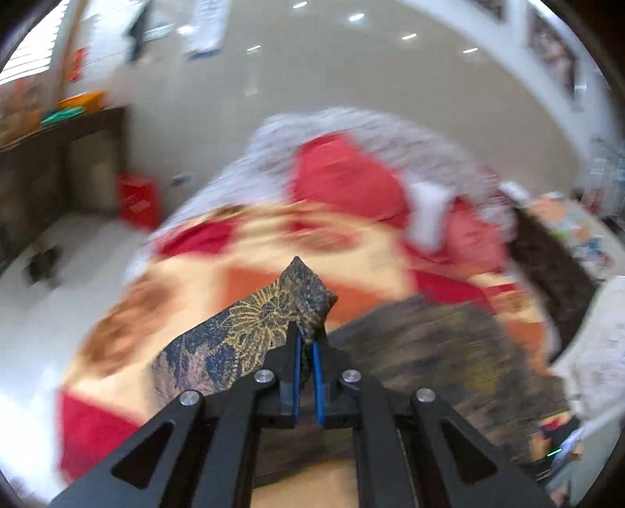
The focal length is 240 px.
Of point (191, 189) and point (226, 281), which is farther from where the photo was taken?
point (191, 189)

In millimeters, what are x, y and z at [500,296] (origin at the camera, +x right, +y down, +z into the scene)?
(622, 90, 560)

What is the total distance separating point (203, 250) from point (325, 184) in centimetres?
48.6

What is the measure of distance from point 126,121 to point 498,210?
219.8cm

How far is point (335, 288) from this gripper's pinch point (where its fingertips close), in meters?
0.245

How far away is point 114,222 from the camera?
1.208m

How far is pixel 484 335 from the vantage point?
354 millimetres

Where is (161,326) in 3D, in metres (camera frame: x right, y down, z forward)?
(-0.193, 0.081, 0.280)

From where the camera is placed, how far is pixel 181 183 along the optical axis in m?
1.226

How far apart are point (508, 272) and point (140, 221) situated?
208.0 cm

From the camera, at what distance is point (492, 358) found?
0.325m

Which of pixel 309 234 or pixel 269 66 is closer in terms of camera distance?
pixel 309 234

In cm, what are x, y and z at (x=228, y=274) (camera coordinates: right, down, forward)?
(-11.2, 1.0, 34.9)

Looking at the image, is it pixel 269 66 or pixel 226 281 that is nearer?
pixel 226 281

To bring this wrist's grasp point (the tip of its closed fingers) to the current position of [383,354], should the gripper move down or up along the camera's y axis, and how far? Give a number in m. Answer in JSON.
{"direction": "down", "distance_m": 0.088}

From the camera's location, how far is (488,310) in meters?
0.423

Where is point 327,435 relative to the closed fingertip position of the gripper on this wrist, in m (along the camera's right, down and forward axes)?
(0.029, 0.156, 0.092)

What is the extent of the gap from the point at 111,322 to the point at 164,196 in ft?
4.174

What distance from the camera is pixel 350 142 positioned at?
2.614ft

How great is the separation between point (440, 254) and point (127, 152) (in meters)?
1.830

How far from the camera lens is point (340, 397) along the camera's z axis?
7.2 centimetres

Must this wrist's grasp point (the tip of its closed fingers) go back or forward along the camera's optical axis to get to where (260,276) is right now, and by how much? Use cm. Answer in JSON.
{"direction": "forward", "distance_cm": 22.7}

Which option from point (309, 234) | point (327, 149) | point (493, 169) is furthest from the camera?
point (493, 169)

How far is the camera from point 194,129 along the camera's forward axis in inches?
40.97

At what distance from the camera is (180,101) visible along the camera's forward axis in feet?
3.075

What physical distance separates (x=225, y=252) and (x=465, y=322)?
1.472ft

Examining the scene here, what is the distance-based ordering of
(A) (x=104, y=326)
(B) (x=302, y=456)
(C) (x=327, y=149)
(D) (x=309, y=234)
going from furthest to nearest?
(C) (x=327, y=149)
(D) (x=309, y=234)
(A) (x=104, y=326)
(B) (x=302, y=456)
